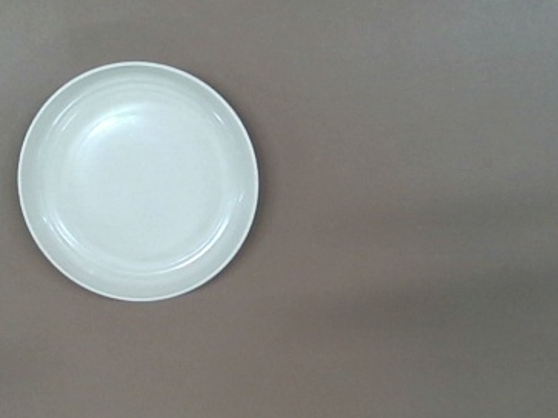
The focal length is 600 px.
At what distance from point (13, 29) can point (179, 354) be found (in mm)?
315

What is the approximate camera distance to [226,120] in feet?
1.60

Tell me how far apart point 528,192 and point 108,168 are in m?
0.36

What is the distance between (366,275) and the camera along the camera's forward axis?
0.54m

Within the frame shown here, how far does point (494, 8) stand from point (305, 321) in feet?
1.00

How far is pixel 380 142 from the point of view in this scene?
1.717 feet

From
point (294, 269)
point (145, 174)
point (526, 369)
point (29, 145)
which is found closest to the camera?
point (29, 145)

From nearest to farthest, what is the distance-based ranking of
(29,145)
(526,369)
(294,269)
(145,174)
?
(29,145), (145,174), (294,269), (526,369)

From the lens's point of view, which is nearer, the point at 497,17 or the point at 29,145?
the point at 29,145

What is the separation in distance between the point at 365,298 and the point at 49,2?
36.8cm

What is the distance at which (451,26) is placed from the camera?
0.51 m

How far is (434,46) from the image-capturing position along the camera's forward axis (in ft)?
1.69

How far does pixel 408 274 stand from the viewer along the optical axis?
54.6 centimetres

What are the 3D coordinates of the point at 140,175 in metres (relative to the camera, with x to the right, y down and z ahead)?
(-0.118, -0.028, 0.501)

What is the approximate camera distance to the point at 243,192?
50.0cm

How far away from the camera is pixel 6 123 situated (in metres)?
0.48

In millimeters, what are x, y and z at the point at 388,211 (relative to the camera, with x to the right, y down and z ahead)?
(93, 3, 534)

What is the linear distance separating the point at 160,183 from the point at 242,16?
15.2cm

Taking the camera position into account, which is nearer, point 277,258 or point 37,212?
point 37,212

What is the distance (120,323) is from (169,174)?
0.14 meters

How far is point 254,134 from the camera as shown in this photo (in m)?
0.51

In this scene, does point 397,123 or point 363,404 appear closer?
point 397,123

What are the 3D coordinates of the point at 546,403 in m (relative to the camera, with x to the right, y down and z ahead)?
(0.251, 0.184, 0.582)
